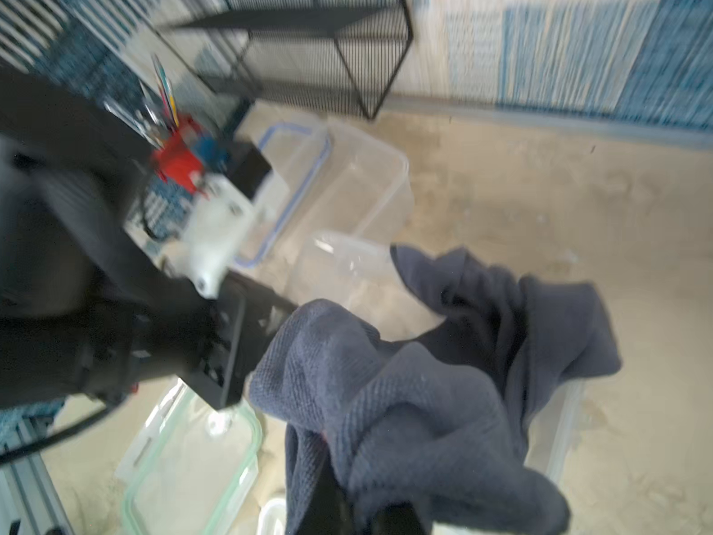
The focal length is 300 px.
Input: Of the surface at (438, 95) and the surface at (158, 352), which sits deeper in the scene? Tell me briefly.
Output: The surface at (438, 95) sits farther back.
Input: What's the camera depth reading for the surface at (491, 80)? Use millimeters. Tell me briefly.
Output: Roughly 405 mm from the viewpoint.
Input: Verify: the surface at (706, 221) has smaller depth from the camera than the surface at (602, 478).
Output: nope
